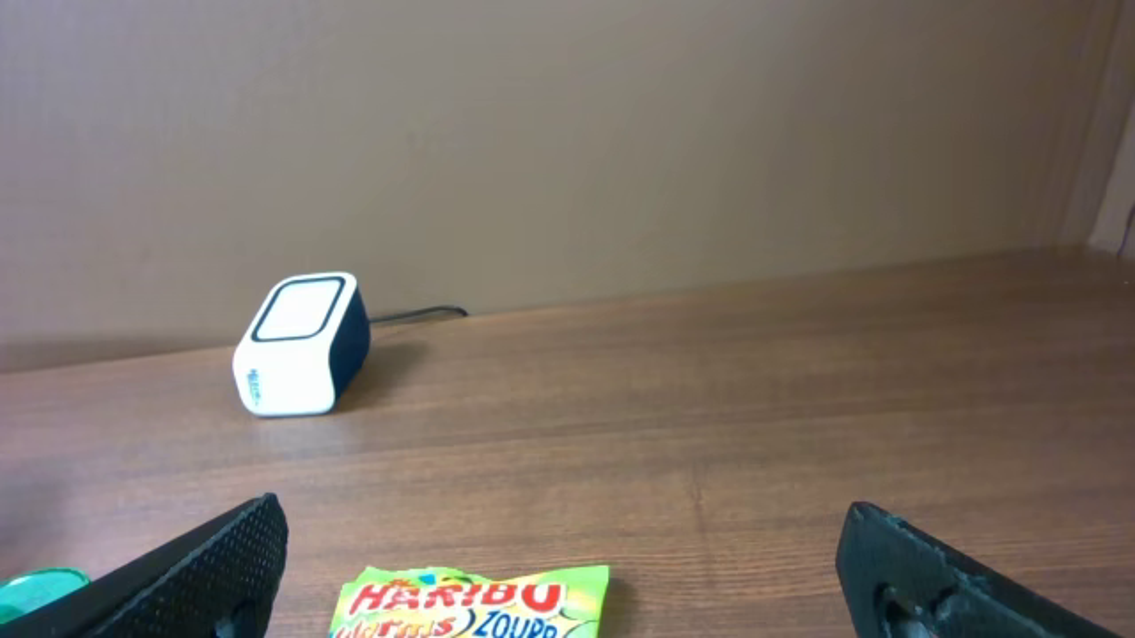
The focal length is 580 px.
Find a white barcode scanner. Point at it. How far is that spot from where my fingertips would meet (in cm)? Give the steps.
Where the fingertips would meet: pixel (561, 527), depth ≈ 9.5 cm
White barcode scanner: pixel (305, 344), depth ≈ 48.2 cm
Forward = object depth - fingertip depth = 48.2 - 9.5 = 38.7 cm
Right of the fingertips ≈ -21.5 cm
Down from the fingertips ≈ -1.1 cm
Distance = √(forward² + right² + down²) = √(38.7² + (-21.5)² + (-1.1)²) = 44.3 cm
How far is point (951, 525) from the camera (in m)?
0.307
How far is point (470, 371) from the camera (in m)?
0.529
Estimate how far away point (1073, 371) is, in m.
0.416
